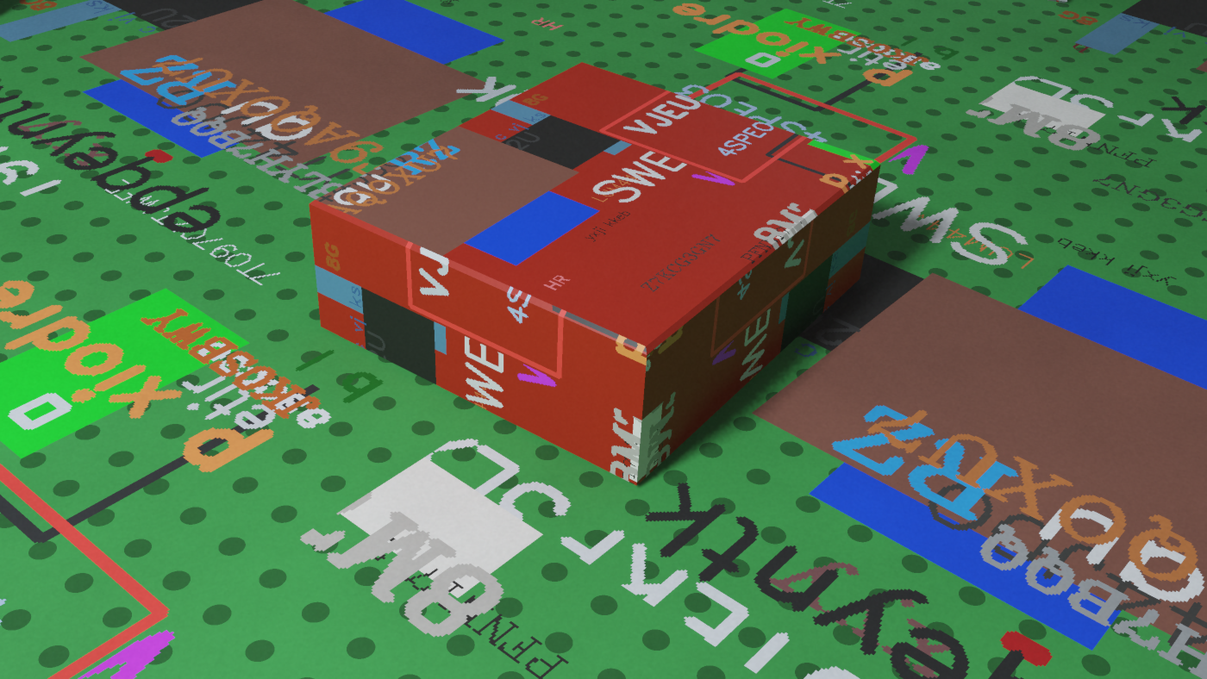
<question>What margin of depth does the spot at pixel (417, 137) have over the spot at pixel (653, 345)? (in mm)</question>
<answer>Close to 115 mm.</answer>
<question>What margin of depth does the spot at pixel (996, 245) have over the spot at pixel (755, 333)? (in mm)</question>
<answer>Close to 52 mm.</answer>
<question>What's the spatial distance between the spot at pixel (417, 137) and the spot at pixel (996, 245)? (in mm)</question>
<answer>roughly 137 mm</answer>
